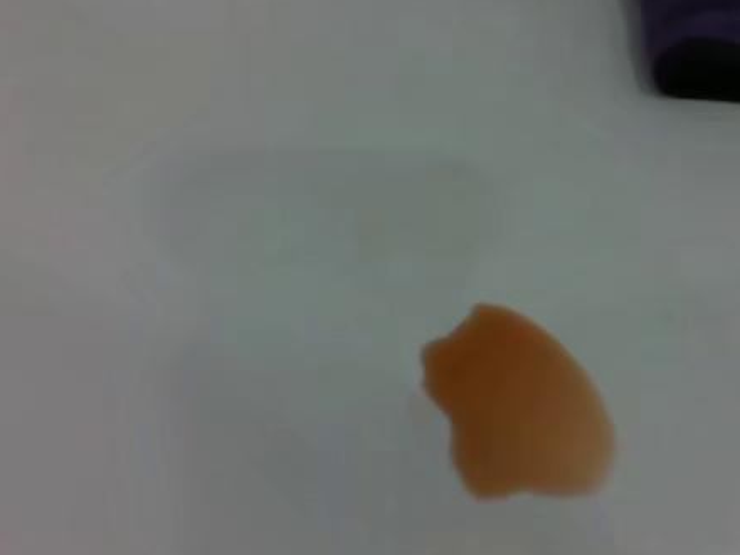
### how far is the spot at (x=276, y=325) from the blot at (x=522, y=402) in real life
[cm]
7.5 centimeters.

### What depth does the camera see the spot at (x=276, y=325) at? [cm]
29.7 centimeters.

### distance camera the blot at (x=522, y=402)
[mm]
295 millimeters.

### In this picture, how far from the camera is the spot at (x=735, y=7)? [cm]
38.0 centimeters.

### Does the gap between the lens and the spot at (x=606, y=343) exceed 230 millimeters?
Yes.

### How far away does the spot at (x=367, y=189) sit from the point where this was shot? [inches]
13.1 inches.

